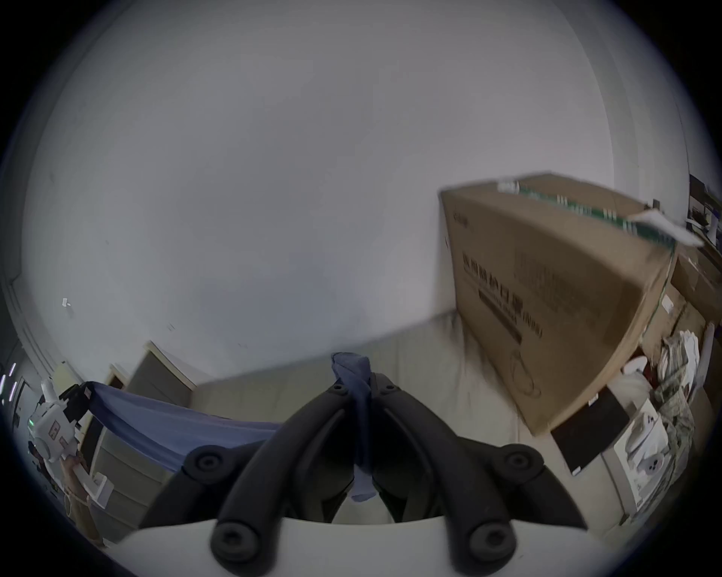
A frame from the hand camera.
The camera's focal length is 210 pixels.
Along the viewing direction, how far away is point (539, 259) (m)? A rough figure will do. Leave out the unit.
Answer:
0.29
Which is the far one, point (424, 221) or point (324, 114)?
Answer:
point (424, 221)
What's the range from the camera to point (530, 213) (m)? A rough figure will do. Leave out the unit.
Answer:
0.31
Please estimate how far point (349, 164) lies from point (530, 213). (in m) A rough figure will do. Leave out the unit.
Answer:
0.48
